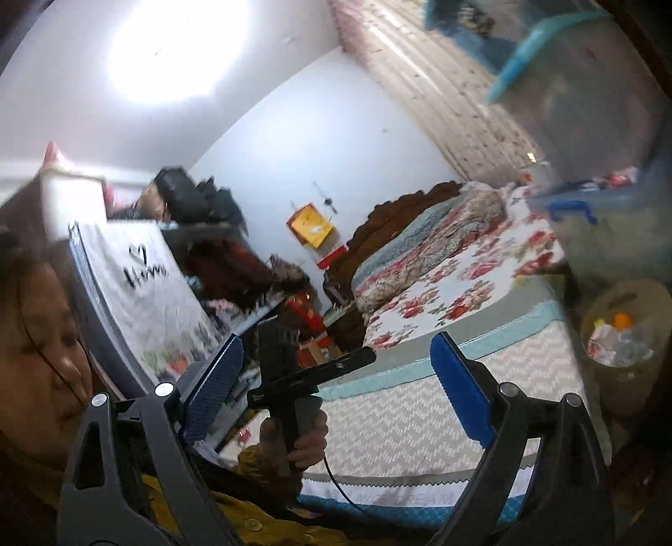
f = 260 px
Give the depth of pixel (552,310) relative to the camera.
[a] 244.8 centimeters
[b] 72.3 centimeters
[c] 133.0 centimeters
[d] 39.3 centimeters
d

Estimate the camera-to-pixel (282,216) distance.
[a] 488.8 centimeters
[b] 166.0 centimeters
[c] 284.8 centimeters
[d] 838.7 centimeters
c

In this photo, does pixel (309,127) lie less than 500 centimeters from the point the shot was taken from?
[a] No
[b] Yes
b

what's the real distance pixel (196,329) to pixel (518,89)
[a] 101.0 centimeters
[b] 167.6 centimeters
b

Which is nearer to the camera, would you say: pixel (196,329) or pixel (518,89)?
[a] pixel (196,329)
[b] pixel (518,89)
b

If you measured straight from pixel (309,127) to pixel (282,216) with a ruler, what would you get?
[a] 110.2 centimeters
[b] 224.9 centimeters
a

